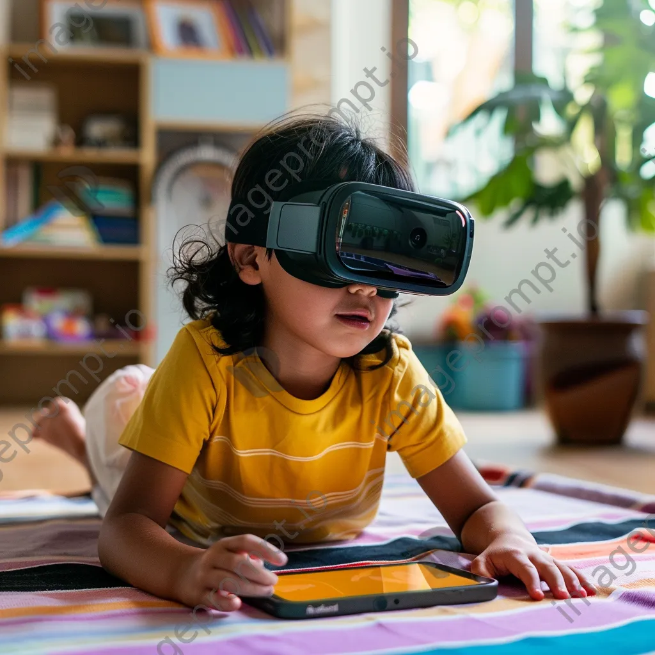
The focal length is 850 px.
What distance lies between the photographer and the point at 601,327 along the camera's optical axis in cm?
222

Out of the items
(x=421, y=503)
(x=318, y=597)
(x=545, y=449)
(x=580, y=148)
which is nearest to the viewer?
(x=318, y=597)

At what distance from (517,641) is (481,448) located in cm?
157

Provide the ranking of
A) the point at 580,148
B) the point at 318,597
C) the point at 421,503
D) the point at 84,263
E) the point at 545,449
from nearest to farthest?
the point at 318,597 → the point at 421,503 → the point at 545,449 → the point at 580,148 → the point at 84,263

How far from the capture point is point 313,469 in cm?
86

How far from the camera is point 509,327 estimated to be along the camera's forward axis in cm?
316

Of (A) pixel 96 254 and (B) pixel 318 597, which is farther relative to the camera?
(A) pixel 96 254

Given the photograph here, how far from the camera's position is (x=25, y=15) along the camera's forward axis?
9.85ft

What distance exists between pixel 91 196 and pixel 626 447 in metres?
1.89

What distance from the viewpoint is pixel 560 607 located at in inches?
27.4

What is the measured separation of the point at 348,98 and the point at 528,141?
900 millimetres

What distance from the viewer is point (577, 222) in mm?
3393

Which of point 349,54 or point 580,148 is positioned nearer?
point 580,148

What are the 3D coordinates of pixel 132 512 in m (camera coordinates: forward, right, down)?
(0.76, -0.17, 0.17)

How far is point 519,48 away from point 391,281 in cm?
289

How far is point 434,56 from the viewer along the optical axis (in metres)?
3.34

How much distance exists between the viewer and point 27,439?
84.7 inches

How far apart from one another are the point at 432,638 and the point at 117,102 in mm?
2776

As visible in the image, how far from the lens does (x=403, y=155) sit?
2.95ft

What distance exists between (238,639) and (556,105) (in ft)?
6.45

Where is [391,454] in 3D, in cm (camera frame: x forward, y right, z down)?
(200, 15, 30)

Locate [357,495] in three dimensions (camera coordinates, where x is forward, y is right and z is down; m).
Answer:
(0.92, 0.03, 0.18)
